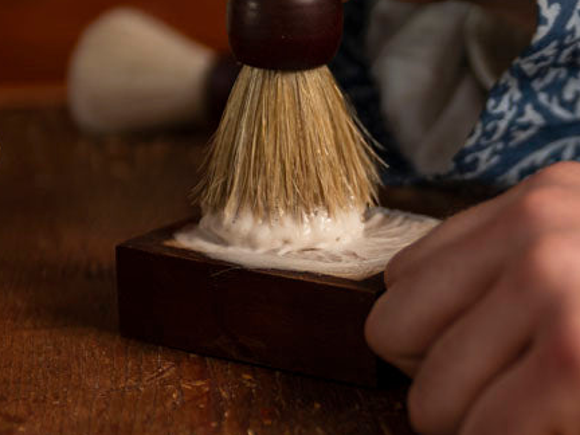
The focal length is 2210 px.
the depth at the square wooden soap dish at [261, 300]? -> That's 26.9 inches.
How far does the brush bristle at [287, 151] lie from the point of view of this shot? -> It's about 28.1 inches away.
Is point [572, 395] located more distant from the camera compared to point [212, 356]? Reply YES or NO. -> NO
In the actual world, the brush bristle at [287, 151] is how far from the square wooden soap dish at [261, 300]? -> It comes to 2.2 inches.
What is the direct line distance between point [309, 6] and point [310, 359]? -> About 4.5 inches.
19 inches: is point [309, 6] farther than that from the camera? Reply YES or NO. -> YES
